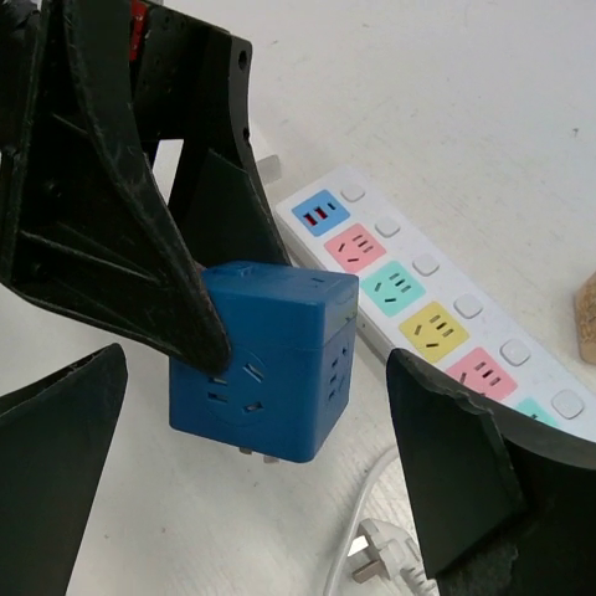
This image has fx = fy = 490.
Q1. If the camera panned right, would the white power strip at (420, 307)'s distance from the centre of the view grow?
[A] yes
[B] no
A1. [B] no

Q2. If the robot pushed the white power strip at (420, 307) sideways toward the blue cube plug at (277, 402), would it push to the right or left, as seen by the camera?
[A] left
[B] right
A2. [A] left

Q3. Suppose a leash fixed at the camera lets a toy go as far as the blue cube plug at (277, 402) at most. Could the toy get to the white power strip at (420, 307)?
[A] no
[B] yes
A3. [A] no

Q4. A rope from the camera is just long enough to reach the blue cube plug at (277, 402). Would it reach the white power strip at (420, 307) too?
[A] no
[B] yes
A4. [A] no

